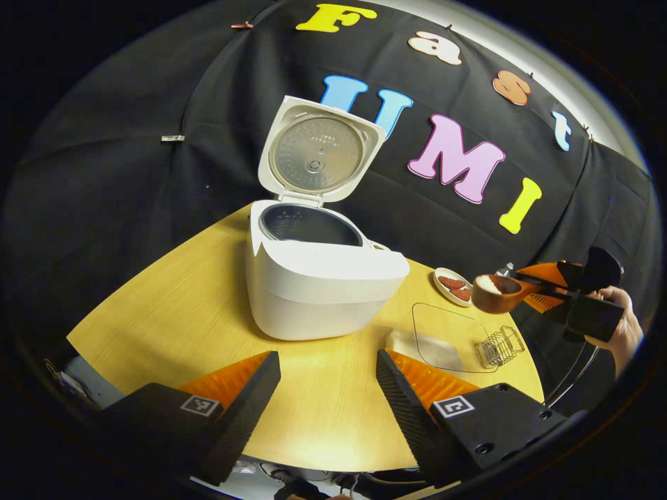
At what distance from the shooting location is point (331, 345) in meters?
0.368

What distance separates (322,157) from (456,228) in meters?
0.640

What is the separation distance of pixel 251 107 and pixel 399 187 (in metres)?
0.652

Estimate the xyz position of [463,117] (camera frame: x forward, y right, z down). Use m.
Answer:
(0.579, 0.489, -0.563)

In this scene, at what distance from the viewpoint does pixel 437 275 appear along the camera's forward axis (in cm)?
75.1

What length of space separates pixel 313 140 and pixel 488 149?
69.0 centimetres

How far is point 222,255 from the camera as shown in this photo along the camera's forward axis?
483 millimetres

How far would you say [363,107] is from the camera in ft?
2.079

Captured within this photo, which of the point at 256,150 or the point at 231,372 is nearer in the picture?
the point at 231,372

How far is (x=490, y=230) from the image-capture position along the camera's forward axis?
767 millimetres

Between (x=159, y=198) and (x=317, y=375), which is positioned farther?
(x=159, y=198)

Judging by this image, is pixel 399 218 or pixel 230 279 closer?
pixel 230 279

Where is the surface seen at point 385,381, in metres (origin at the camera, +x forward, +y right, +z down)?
(0.119, 0.035, 0.098)

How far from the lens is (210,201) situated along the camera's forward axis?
79.9cm

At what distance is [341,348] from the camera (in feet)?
1.204

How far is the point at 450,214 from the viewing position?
773 millimetres

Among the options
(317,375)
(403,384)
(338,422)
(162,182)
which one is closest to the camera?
(403,384)

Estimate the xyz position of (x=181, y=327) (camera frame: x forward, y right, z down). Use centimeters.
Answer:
(28.0, -24.7, 14.3)

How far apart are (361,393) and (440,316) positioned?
1.240ft

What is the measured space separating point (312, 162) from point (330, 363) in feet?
1.470

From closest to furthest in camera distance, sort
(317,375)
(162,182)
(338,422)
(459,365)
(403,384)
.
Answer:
(403,384) → (338,422) → (317,375) → (459,365) → (162,182)

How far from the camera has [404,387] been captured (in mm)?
93

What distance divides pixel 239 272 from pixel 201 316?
15.5 centimetres
